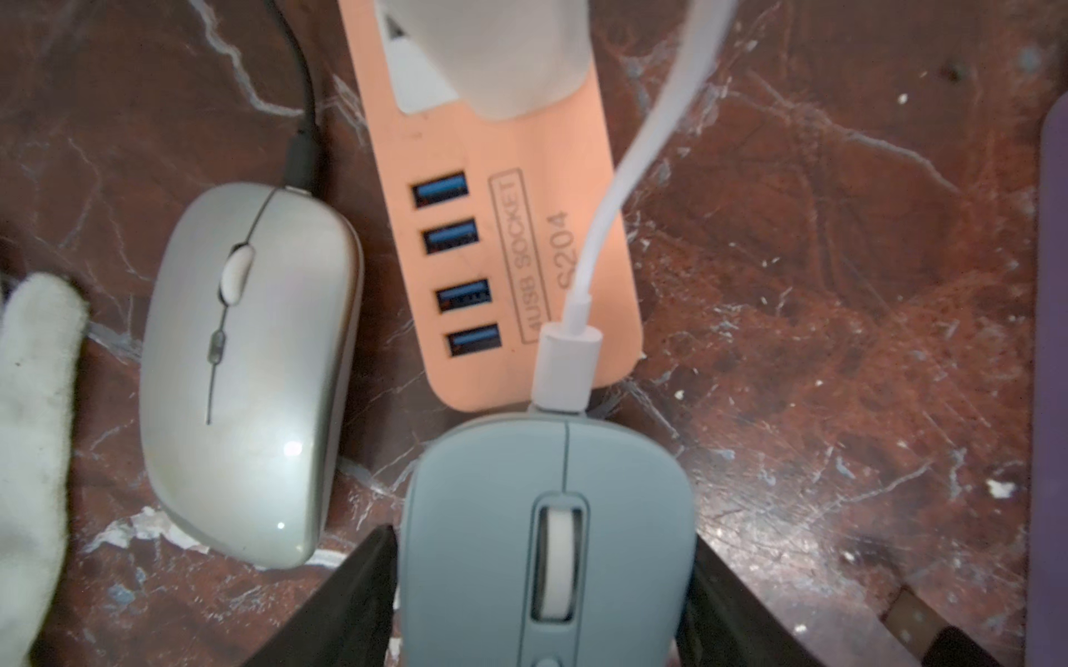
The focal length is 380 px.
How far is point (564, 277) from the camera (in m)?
0.08
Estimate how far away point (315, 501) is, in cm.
10.8
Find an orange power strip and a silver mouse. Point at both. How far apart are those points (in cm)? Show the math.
Orange power strip: pixel (508, 260), depth ≈ 8.0 cm
Silver mouse: pixel (249, 369), depth ≈ 9.8 cm
Difference in the image plane ≈ 7.3 cm
Depth difference = 9.8 - 8.0 = 1.8 cm
Distance = √(difference in the image plane² + depth difference²) = √(7.3² + 1.8²) = 7.5 cm
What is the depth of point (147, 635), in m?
0.14
